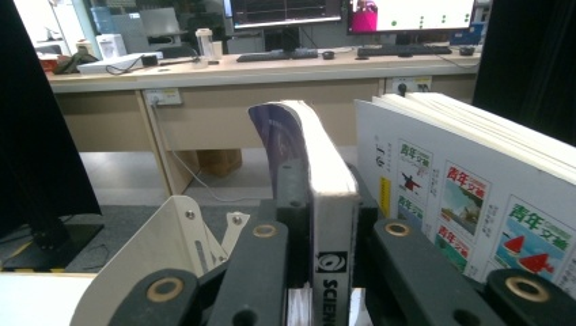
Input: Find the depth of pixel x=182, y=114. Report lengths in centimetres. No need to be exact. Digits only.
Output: 147
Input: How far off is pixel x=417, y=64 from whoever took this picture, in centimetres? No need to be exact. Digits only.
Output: 128
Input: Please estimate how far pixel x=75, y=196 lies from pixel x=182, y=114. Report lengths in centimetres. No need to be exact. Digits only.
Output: 63
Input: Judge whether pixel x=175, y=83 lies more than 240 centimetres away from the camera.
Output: No
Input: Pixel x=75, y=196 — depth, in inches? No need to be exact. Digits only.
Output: 55
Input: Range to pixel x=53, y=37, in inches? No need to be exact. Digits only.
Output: 150
